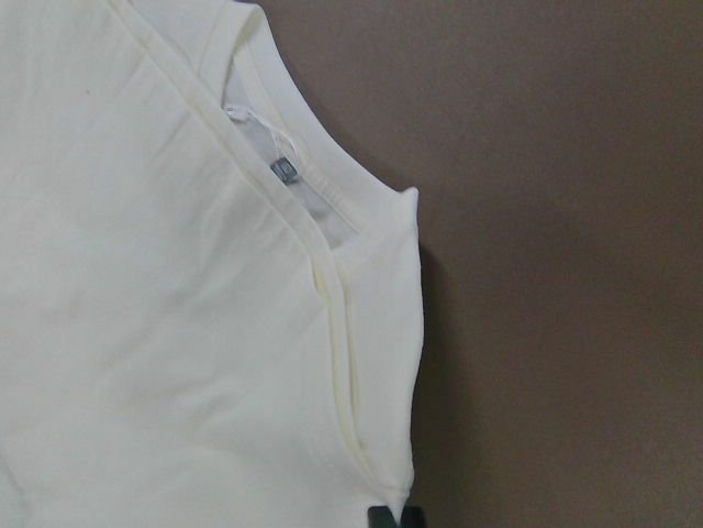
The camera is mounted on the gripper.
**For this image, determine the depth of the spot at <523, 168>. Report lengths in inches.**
Maybe 10.3 in.

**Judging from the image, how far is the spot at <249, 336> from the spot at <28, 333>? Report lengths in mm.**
That's roughly 159 mm.

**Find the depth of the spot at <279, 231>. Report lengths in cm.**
29.1 cm, roughly.

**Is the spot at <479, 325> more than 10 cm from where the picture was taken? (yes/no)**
Yes

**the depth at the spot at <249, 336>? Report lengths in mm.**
Around 289 mm.

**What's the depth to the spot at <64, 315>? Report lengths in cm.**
About 32.4 cm.

